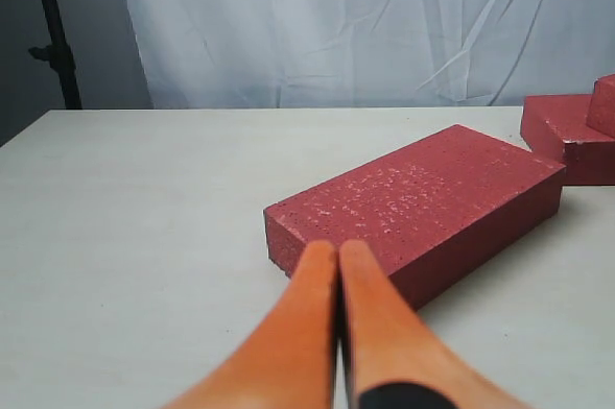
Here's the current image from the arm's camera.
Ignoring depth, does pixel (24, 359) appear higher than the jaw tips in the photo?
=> no
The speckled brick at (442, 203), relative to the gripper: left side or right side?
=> right
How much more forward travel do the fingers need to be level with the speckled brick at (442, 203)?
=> 26.0 centimetres
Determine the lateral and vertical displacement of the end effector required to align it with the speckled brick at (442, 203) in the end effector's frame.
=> right by 8.4 centimetres, down by 11.3 centimetres
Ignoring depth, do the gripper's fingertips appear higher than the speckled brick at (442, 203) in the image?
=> no
